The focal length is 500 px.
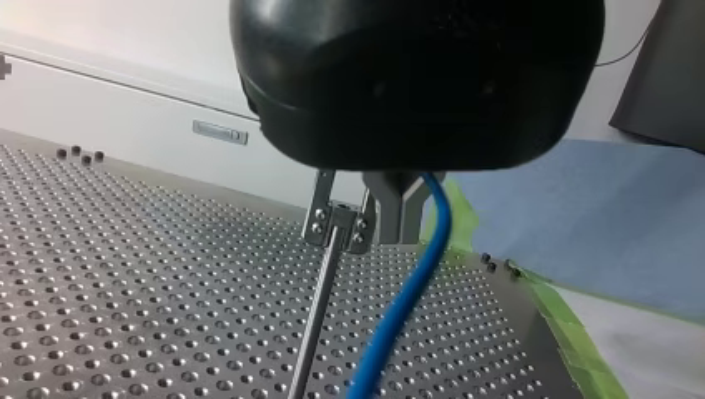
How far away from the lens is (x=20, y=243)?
0.373m

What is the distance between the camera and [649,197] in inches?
36.92

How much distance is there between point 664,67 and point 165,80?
3.663 feet

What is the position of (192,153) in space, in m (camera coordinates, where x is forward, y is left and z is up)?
(1.097, 0.360, 0.134)

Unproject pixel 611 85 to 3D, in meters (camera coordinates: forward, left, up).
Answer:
(1.206, -0.600, 0.308)

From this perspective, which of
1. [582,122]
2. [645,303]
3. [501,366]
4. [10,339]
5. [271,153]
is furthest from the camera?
[582,122]

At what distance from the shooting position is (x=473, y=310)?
0.474 metres

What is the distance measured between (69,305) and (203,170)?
0.819 m

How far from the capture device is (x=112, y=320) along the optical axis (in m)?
0.314

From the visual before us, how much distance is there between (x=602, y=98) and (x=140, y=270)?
3.824ft

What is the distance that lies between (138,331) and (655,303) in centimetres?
72.8

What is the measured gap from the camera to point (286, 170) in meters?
1.098

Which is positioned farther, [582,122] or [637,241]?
[582,122]

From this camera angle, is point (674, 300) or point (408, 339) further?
point (674, 300)

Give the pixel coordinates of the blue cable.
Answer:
(399,306)

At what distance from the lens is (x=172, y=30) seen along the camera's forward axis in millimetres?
1286

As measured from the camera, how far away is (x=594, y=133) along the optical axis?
1.234m

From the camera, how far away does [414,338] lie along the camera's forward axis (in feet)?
1.286
